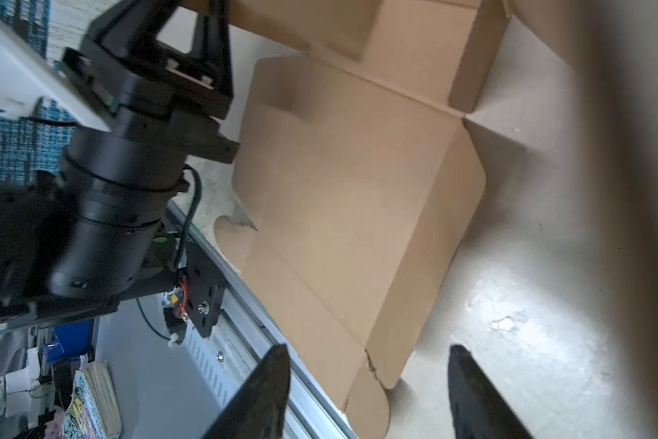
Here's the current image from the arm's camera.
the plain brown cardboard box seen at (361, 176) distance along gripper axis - 13 centimeters
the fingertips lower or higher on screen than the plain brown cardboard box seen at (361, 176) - lower
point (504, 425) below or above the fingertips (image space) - below
